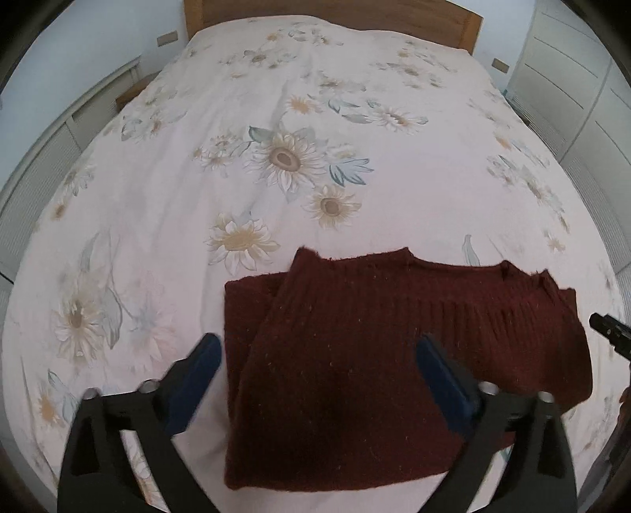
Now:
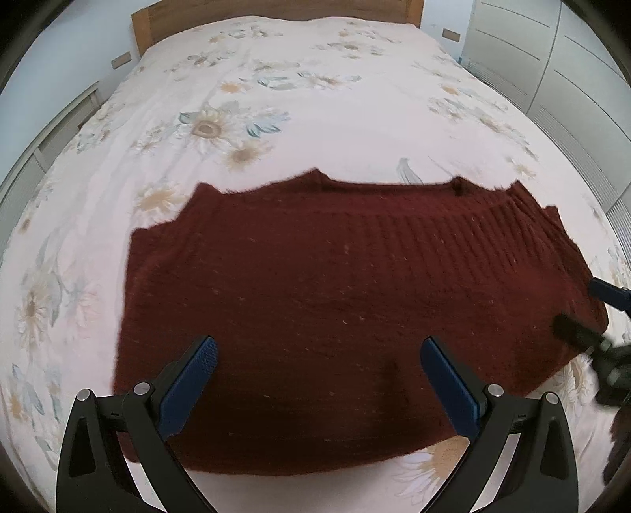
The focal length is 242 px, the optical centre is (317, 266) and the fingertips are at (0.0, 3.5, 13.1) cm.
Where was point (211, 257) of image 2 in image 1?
[319, 331]
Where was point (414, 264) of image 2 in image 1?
[470, 350]
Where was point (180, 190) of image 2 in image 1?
[269, 235]
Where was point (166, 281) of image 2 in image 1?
[283, 352]
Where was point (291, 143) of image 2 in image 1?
[376, 201]
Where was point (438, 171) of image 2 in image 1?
[492, 250]
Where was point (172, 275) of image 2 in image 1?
[288, 347]
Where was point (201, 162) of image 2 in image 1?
[287, 203]
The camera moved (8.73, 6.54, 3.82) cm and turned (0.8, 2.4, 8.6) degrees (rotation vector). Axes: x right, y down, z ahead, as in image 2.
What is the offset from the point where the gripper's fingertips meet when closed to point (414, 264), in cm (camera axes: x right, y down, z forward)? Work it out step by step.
Match in image 1: (470, 350)
Lens distortion: too large to triangulate
Estimated depth ≈ 16.8 cm
Right of the camera ≈ 7.1 cm
Down from the camera ≈ -0.2 cm
Offset = (right, down, depth) − fingertips = (7.1, -0.2, 16.8) − (0.0, 3.5, 13.1) = (7.1, -3.7, 3.7) cm
Between the fingers? no
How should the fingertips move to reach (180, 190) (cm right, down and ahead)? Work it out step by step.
Match in image 1: (269, 235)
Lens distortion: too large to triangulate
Estimated depth ≈ 24.1 cm
Right of the camera ≈ -16.1 cm
Down from the camera ≈ -8.9 cm
Offset = (right, down, depth) − fingertips = (-16.1, -8.9, 24.1) − (0.0, 3.5, 13.1) = (-16.1, -12.4, 11.0) cm
Between the fingers? no
